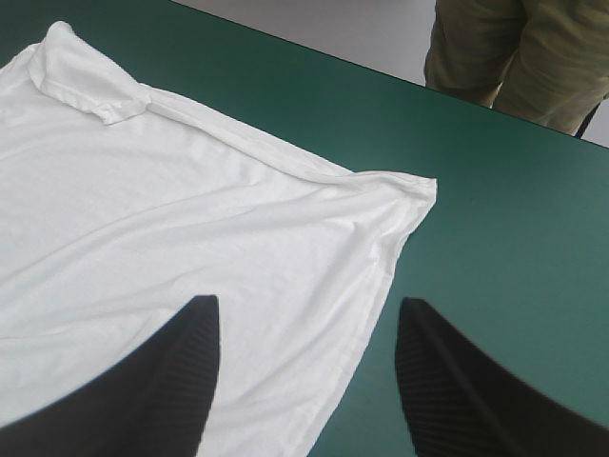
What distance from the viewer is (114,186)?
542mm

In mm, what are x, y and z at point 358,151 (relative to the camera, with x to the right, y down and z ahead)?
(67, -66, 572)

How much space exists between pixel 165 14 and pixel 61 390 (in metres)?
0.52

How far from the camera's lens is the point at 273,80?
0.63 metres

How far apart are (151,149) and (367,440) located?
39.4 cm

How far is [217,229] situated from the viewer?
0.52m

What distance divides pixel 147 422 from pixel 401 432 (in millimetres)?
405

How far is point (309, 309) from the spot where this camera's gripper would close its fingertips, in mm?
357

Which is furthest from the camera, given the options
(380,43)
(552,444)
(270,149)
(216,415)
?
(380,43)

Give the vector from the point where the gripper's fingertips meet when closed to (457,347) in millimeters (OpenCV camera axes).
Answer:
(29, -4, -30)

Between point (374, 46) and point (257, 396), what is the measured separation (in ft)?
4.90

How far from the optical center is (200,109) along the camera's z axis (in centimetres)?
58.9

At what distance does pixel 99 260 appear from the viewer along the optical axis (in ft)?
1.63

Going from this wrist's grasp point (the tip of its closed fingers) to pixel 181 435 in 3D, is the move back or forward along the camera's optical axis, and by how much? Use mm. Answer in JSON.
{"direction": "back", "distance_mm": 32}

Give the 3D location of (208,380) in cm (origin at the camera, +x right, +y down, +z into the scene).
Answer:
(-2.2, 4.0, 11.0)

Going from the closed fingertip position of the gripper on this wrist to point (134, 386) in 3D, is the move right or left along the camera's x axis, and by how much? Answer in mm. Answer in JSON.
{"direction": "left", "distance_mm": 29}

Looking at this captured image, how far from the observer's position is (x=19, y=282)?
48.3 centimetres

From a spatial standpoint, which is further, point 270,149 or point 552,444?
point 270,149

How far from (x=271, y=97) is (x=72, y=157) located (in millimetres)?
252

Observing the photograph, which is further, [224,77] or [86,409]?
[224,77]

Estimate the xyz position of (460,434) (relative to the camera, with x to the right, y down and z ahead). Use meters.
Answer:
(0.026, 0.038, 0.079)

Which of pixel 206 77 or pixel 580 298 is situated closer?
pixel 580 298

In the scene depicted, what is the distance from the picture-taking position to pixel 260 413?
42.3cm

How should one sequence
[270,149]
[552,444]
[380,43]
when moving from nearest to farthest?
[552,444], [270,149], [380,43]

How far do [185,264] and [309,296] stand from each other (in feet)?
0.45

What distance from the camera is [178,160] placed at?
1.843ft

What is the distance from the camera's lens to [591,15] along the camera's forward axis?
0.63 meters
